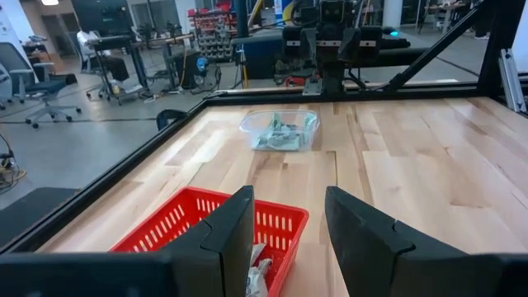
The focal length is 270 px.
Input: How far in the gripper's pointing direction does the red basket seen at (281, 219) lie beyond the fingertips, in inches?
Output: About 5 inches.
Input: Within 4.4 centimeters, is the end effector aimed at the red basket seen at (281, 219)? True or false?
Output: False.
